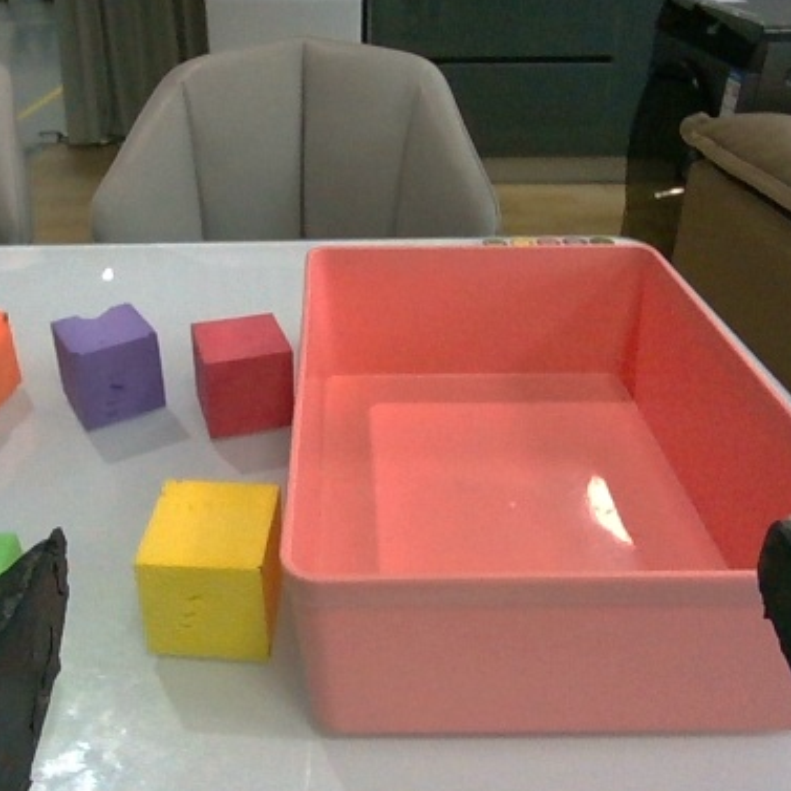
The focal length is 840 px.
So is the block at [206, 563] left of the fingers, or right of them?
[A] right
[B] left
[B]
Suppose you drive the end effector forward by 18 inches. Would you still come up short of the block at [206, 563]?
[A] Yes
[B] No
[B]
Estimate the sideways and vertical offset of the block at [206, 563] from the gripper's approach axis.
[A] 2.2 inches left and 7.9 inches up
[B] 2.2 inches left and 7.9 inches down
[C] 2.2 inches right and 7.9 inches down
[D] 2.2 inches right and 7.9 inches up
[B]
